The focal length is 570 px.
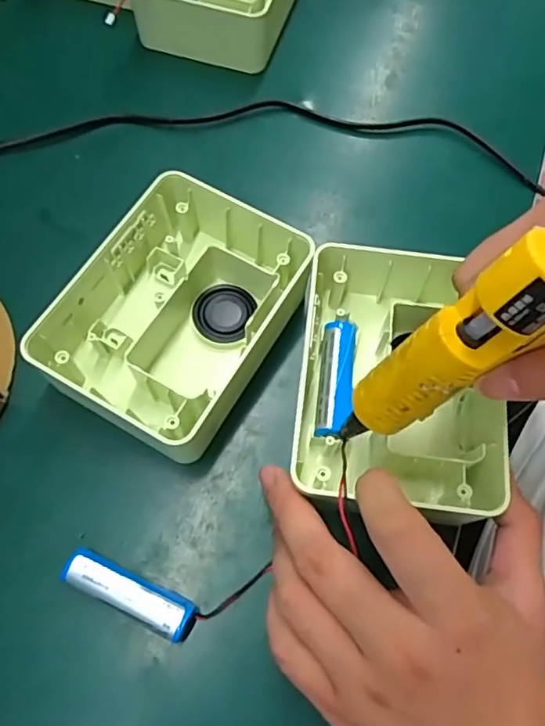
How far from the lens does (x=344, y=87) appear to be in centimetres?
43.4

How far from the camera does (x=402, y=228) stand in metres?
0.385

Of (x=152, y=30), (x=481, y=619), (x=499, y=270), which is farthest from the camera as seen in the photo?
(x=152, y=30)

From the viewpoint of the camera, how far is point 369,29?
0.465 meters

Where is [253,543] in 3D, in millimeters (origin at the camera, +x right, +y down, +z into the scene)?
(-10, 96, 304)

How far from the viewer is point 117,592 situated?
27.8 cm

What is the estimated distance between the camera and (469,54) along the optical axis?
1.495 ft

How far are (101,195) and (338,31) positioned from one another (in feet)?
0.787

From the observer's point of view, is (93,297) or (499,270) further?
(93,297)

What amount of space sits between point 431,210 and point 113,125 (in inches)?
9.15

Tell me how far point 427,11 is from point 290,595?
0.461 m

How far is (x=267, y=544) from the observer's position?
0.304 metres

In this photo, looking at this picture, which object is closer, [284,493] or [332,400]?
[284,493]

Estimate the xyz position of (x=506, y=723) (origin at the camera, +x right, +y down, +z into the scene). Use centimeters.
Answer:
(9.7, 15.0, 23.8)

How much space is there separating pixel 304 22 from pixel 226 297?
0.865 feet

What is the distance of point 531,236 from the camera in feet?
0.648

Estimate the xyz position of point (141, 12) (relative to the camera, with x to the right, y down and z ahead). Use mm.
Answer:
(-95, -254, 416)

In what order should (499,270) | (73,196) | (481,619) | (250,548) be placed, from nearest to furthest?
(499,270)
(481,619)
(250,548)
(73,196)

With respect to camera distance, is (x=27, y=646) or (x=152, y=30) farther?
(x=152, y=30)

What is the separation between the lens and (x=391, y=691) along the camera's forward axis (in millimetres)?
232

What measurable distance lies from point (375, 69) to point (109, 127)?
208 millimetres

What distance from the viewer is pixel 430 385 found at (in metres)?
0.237

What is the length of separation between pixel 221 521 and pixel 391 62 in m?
0.367
